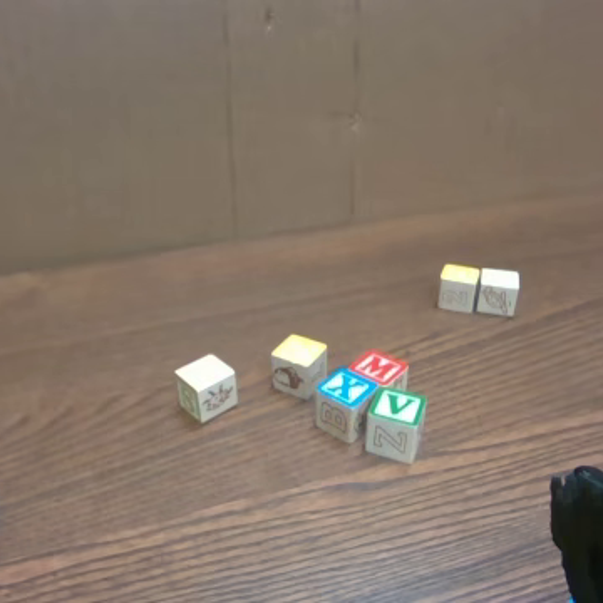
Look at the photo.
Question: What side-to-side motion aligns the claw with the whitish block @ (x=206, y=376)?
A: right: 4 centimetres
B: left: 4 centimetres
Answer: B

Question: Quick check: fingertips to the whitish block @ (x=206, y=376), along the approach axis, how far?
A: 10 centimetres
B: 15 centimetres
C: 23 centimetres
D: 6 centimetres
Answer: C

